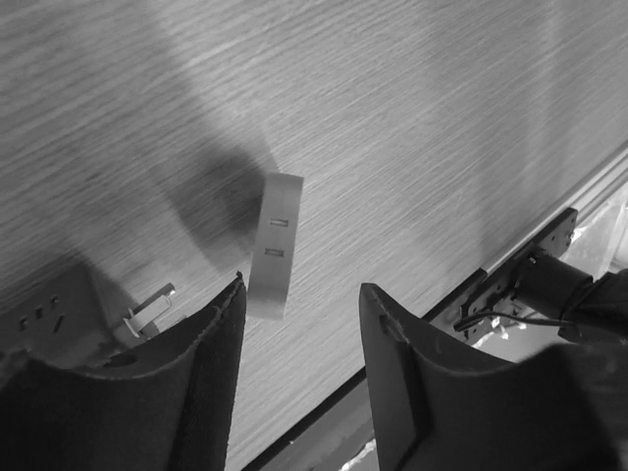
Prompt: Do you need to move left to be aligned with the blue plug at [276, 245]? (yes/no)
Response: Yes.

